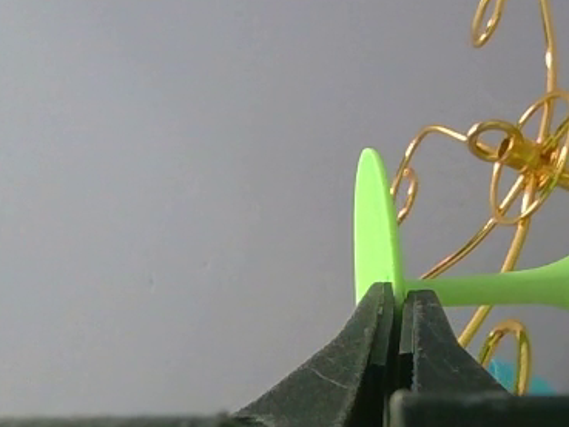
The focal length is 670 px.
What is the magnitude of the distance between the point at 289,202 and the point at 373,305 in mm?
544

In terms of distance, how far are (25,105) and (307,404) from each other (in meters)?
0.615

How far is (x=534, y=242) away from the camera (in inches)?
27.06

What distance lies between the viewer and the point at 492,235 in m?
0.683

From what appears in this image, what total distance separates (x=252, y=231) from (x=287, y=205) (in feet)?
0.138

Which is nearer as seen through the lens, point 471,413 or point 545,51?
point 471,413

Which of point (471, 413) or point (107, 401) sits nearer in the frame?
point (471, 413)

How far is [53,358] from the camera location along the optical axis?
651mm

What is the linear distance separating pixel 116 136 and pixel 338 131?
0.665ft

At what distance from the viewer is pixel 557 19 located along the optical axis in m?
0.686

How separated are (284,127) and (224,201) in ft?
0.299

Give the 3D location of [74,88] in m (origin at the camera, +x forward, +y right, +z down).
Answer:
(0.648, -0.180, -0.111)

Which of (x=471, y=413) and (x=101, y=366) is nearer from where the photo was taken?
(x=471, y=413)

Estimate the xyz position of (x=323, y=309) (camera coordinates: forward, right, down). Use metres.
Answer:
(0.672, 0.040, 0.095)

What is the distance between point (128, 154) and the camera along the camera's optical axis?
65.4 centimetres

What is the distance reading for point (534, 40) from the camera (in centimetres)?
68.5

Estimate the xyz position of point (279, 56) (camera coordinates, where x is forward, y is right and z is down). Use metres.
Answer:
(0.664, -0.001, -0.152)

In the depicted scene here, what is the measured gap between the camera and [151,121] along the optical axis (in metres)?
0.655

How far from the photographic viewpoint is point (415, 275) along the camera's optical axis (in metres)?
0.674

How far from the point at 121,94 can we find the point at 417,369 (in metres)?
0.598

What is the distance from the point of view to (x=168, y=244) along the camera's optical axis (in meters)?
0.659
